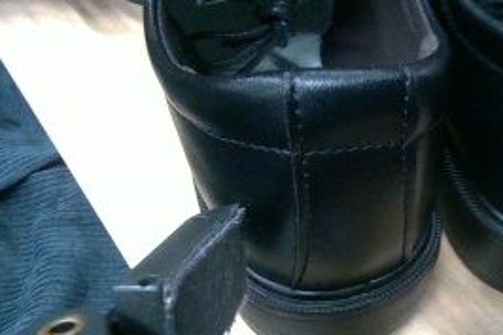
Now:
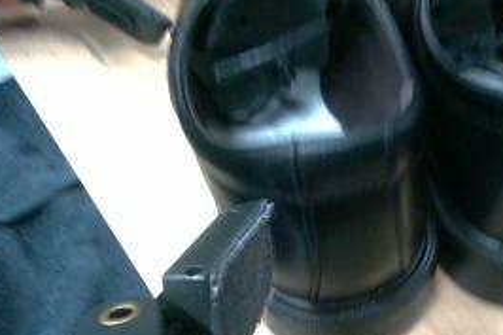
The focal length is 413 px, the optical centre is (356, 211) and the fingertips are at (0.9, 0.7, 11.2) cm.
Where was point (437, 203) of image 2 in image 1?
[456, 180]
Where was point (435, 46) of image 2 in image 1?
out of view
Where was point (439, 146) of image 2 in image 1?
[463, 116]
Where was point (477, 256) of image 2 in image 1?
[499, 242]
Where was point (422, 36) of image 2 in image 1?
out of view
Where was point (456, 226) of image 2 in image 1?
[476, 207]
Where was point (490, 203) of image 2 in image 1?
out of view
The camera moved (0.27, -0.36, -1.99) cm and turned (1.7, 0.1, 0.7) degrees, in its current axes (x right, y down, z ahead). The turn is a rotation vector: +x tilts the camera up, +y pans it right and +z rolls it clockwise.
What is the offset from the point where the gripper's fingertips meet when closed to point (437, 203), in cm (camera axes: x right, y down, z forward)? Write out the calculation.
Same point in image 1: (456, 180)
Lens distortion: small
Without the rotation = (456, 180) rotated by (-1.7, -0.1, -0.7) degrees = (455, 191)
Parallax in x = 455 − 437 = 18 px
Pixels from centre = 455 − 356 = 99 px
Depth = (focal length × move right − pixels from centre × move ahead) / parallax = (413 × 0.27 − 99 × (-1.99)) / 18 = (111.51 − (-197.01)) / 18 = 308.52 / 18 = 17.1 cm
Right of the camera = (x − centre x) × depth / focal length = (437 − 356) × 17.1 / 413 = 3.4 cm
Down from the camera = (y − centre y) × depth / focal length = (203 − 211) × 17.1 / 413 = -0.3 cm
Offset = (right, down, depth) − fingertips = (3.4, -0.3, 17.1) − (0.9, 0.7, 11.2) = (2.5, -1.0, 5.9) cm
Is that point where the fingertips would close? no
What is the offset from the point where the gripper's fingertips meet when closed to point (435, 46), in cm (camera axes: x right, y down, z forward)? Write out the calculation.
Same point in image 1: out of view, so can't triangulate
Depth by eye ≈ 13.3 cm
Right of the camera = (x − centre x) × depth / focal length = (435 − 356) × 13.3 / 413 = 2.5 cm
Down from the camera = (y − centre y) × depth / focal length = (46 − 211) × 13.3 / 413 = -5.3 cm
Offset = (right, down, depth) − fingertips = (2.5, -5.3, 13.3) − (0.9, 0.7, 11.2) = (1.6, -6.0, 2.1) cm
Is that point where the fingertips would close? no
